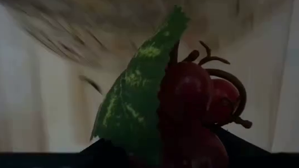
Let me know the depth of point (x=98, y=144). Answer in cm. 6.3 cm
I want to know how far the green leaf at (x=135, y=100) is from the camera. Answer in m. 0.067 m
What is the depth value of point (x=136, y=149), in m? 0.066 m
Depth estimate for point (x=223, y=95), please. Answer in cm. 8.9 cm
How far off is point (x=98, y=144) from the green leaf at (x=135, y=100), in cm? 2.0 cm
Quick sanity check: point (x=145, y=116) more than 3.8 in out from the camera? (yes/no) No
